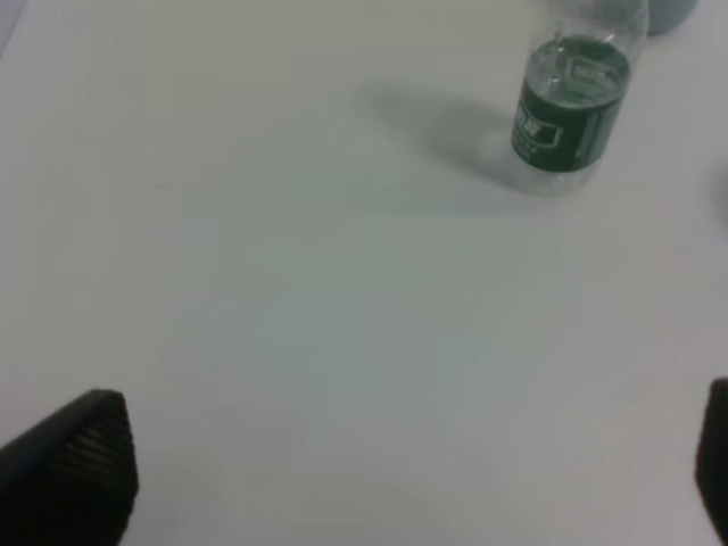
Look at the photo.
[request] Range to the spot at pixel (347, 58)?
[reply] 49.2 centimetres
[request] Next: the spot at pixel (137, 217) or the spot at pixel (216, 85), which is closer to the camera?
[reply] the spot at pixel (137, 217)
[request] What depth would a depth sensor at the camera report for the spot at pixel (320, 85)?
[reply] 47.3 centimetres
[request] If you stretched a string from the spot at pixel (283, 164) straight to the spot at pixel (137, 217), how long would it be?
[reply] 9.2 centimetres
